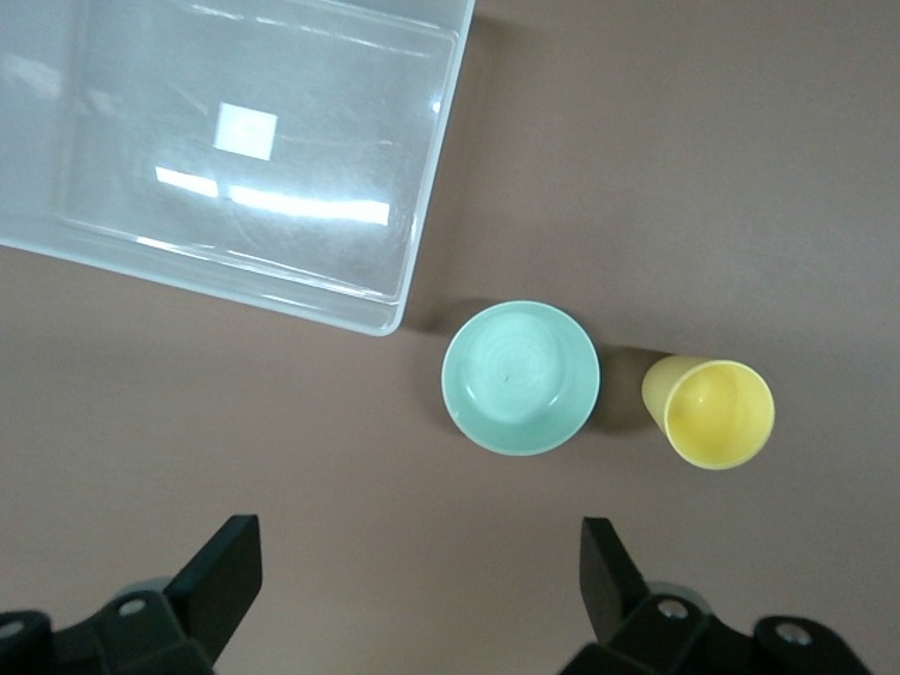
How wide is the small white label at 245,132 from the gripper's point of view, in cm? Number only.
4.6
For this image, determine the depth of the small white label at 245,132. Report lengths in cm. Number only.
43.0
